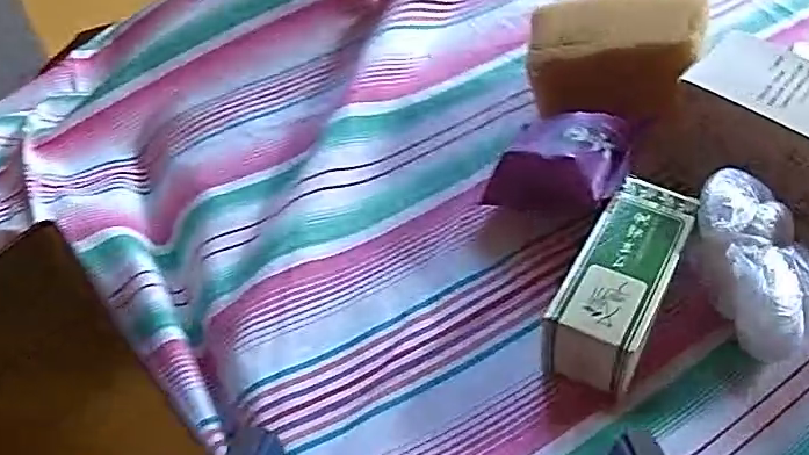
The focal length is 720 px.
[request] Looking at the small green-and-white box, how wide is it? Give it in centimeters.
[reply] 3.1 centimeters
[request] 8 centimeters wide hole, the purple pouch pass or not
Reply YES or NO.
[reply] YES
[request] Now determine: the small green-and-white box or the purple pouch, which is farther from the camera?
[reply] the purple pouch
